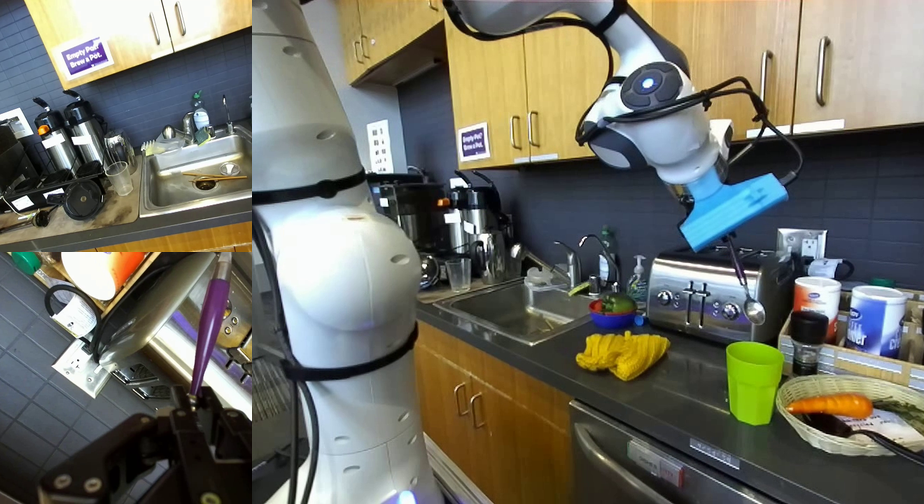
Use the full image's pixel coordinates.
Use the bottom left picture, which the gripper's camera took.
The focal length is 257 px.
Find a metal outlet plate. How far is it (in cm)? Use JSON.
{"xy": [82, 369], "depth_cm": 56.3}
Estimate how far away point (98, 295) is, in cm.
32.8
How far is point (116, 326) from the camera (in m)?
0.58
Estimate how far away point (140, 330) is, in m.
0.37
